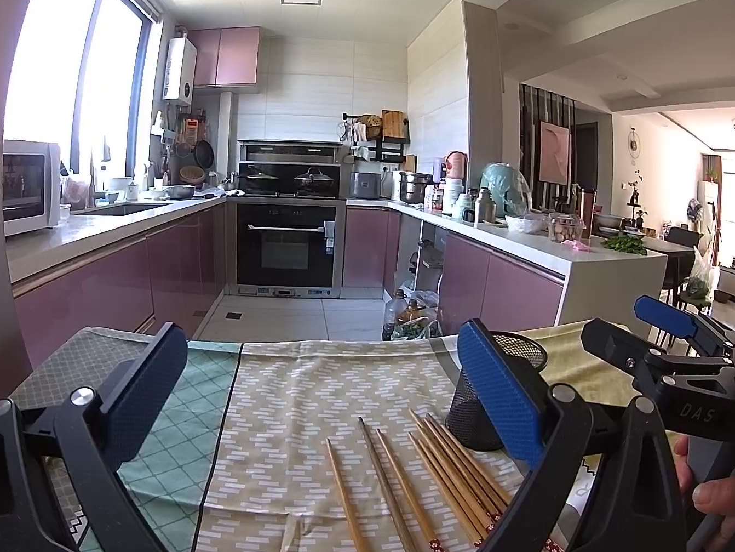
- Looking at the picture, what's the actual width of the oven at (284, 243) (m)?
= 0.862
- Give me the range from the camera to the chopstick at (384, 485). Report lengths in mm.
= 214
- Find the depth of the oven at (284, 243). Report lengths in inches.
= 99.4
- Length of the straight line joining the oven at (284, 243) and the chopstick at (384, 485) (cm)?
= 233.6
